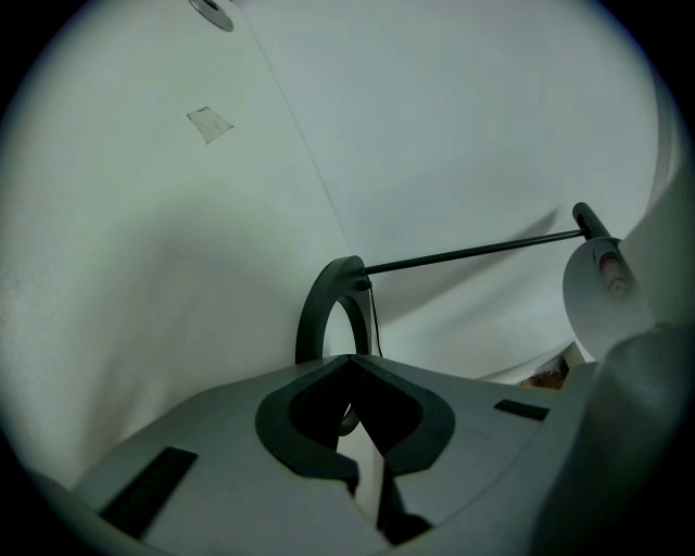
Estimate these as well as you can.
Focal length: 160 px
- less depth (the surface at x=409, y=141 vs the surface at x=291, y=285): The surface at x=291, y=285.
- distance camera to the surface at x=240, y=354: 0.06 meters.
- range to the surface at x=429, y=207: 0.21 meters.
- the surface at x=361, y=241 distance to camera: 0.25 meters.
- nearer the camera, the surface at x=477, y=225 or the surface at x=475, y=165: The surface at x=475, y=165.
- straight-line distance the surface at x=240, y=354 to the surface at x=291, y=285: 0.05 meters.
